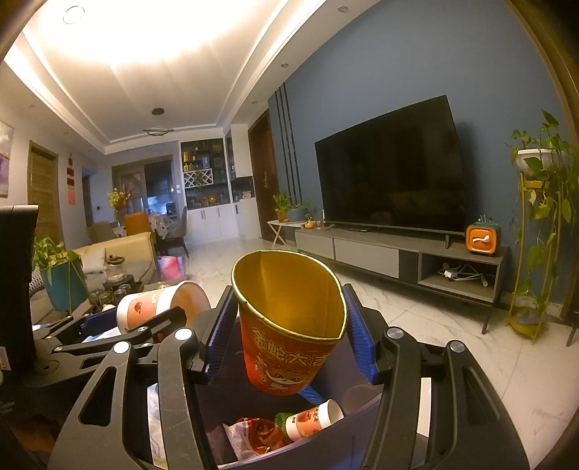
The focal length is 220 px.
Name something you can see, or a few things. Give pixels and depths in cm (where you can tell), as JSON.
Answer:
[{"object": "apple cup", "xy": [159, 307]}, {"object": "plant stand", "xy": [523, 241]}, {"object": "low cabinet", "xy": [391, 250], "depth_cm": 124.3}]

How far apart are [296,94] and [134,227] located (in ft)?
8.98

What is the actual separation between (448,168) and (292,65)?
7.427 ft

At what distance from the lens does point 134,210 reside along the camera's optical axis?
3972 mm

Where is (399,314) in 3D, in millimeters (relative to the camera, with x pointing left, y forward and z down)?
(-631, 1123, 444)

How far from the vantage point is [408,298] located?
1.26 meters

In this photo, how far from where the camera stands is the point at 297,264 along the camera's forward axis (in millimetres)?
139

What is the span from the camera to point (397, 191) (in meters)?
1.38

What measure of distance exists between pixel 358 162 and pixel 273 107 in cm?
212.6

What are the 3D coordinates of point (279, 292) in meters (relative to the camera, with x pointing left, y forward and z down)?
(0.006, 0.143, 0.036)

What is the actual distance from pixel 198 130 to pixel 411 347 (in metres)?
5.20

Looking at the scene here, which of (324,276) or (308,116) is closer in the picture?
(324,276)

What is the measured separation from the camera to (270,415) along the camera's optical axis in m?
0.30

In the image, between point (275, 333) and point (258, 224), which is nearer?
point (275, 333)

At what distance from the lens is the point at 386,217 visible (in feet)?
4.96

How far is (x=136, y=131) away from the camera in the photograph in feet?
10.72

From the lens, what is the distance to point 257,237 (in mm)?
4456

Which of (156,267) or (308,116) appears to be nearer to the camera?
(156,267)
